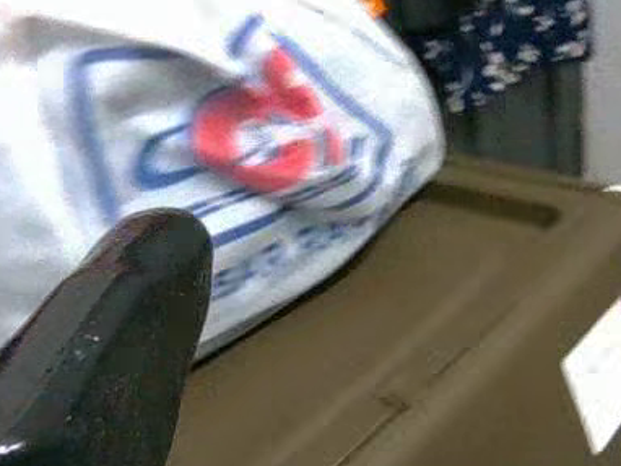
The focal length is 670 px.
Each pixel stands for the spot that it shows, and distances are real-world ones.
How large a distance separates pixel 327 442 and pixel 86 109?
164 millimetres

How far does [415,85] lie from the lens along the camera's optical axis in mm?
392

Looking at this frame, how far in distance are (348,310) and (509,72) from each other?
810mm

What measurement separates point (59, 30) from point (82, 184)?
0.062m

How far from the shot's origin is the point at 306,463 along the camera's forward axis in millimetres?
249

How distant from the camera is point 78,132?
0.277 metres

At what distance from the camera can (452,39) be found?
3.069 feet

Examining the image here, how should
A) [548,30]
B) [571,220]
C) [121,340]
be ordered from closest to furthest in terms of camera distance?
1. [121,340]
2. [571,220]
3. [548,30]

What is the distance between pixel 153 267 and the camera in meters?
0.081

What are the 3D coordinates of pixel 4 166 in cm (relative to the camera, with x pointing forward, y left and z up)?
(26.9, 11.8, 2.6)

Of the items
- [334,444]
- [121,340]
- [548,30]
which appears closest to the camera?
[121,340]

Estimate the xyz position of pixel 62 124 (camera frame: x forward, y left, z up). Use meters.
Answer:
(0.275, 0.099, 0.044)

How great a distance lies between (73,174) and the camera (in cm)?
27.5

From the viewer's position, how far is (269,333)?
32.6 cm

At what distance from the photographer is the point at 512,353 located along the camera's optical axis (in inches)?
10.83

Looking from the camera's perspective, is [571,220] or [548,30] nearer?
[571,220]

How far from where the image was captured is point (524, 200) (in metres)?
0.370

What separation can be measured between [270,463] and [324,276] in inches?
4.22

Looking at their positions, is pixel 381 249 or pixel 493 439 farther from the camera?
pixel 381 249

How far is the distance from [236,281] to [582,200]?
194 millimetres

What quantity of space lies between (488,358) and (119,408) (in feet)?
0.739

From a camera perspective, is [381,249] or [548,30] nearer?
[381,249]

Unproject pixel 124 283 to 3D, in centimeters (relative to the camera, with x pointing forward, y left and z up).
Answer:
(7.5, 2.0, -0.6)
